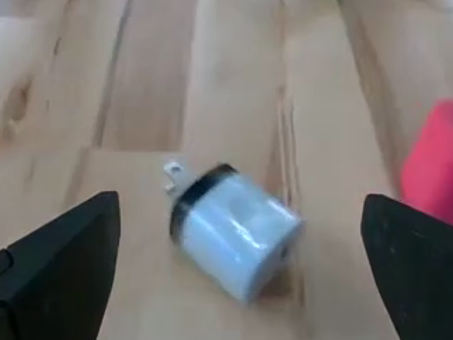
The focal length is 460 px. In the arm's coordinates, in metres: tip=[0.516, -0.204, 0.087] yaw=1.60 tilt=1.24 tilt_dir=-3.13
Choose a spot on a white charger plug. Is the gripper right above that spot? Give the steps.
White charger plug: at (232, 224)
Where the gripper would land: (220, 337)
Error right in the picture ≈ 0.001 m
Error up in the picture ≈ 0.020 m
Picture right, in the arm's axes = (cos(yaw), sin(yaw)) = (cos(1.60), sin(1.60)) = (-0.029, 1.000)
Picture up, in the arm's axes = (-sin(yaw), cos(yaw)) = (-1.000, -0.029)
Move = error right × picture right + error up × picture up = 0.001 × (-0.029, 1.000) + 0.020 × (-1.000, -0.029) = (-0.020, 0.000) m
Goal = tip + move = (0.516, -0.204) + (-0.020, 0.000) = (0.496, -0.204) m
Distance to move = √((-0.020)² + 0.000²) = 0.02000 m
Lined up (within 0.02 m)? 0.02000 ≥ 0.02, so no
